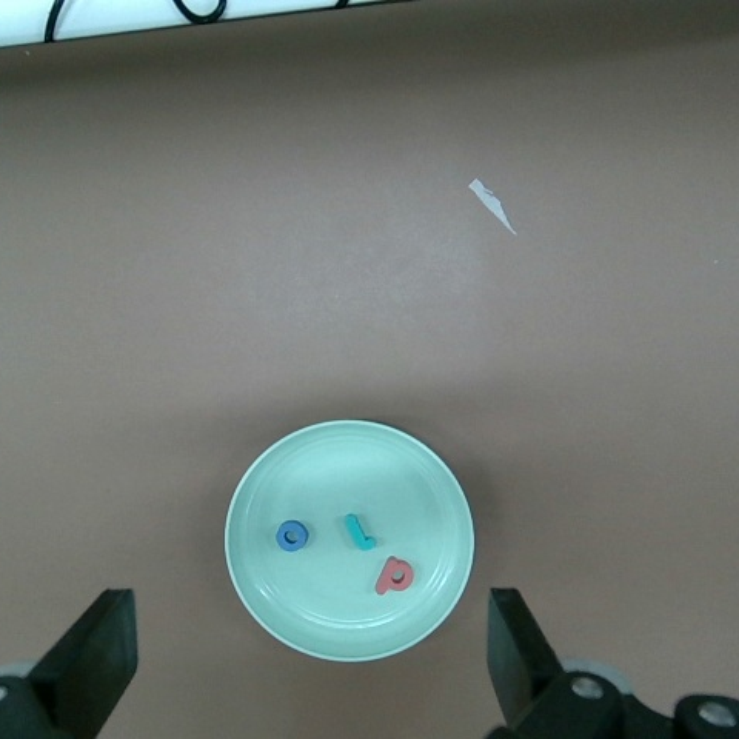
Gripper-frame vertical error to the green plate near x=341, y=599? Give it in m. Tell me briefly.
Move 0.15 meters down.
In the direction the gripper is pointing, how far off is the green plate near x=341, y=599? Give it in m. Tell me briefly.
Roughly 0.32 meters.
